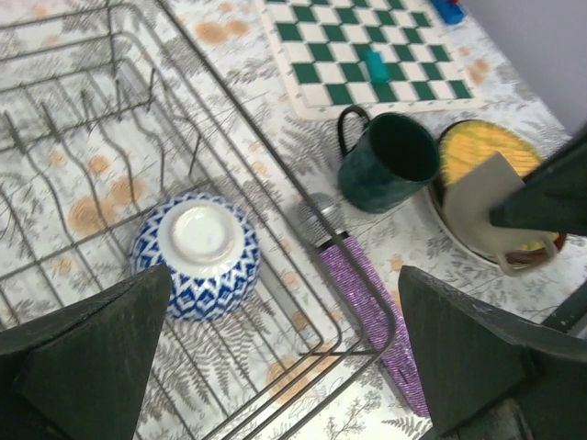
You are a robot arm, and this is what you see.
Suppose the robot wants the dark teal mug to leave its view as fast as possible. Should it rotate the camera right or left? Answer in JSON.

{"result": "left"}

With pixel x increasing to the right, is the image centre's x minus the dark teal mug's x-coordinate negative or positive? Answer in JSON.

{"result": "negative"}

